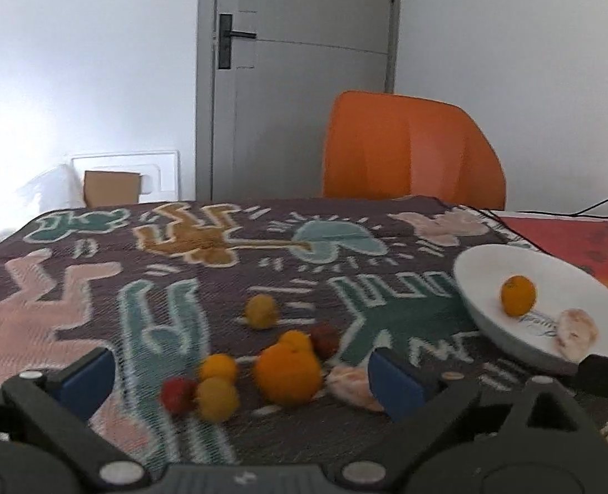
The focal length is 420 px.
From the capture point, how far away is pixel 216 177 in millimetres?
1750

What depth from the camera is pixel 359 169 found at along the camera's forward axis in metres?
0.834

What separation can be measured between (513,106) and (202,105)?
1.183 m

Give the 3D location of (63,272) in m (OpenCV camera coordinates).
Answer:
(-0.234, 0.025, 0.355)

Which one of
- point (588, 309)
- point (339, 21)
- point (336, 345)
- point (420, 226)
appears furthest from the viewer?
point (339, 21)

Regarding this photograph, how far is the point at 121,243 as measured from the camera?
419 mm

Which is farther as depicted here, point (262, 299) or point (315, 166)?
point (315, 166)

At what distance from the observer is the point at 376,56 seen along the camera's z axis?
1.735 meters

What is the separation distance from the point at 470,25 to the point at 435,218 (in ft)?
3.527

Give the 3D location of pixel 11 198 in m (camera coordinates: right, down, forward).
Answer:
(-1.250, -0.218, 1.452)

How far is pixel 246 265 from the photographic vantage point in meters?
0.406

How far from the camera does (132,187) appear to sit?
1598 mm

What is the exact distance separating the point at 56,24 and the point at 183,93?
0.632 m

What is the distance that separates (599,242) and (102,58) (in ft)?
5.663

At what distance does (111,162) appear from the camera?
61.75 inches

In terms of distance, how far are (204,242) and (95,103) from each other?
1389mm

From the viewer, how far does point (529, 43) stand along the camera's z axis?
100.5 centimetres

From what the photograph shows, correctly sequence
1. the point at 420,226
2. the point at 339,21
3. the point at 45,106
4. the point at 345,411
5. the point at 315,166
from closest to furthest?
1. the point at 345,411
2. the point at 420,226
3. the point at 45,106
4. the point at 339,21
5. the point at 315,166

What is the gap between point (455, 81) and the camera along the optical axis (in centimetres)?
138.7

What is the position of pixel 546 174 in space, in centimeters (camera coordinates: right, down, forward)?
(71.3, -20.8, 104.2)

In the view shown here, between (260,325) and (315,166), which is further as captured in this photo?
(315,166)

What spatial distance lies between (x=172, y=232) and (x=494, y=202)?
751 mm

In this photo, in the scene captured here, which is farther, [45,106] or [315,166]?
[315,166]
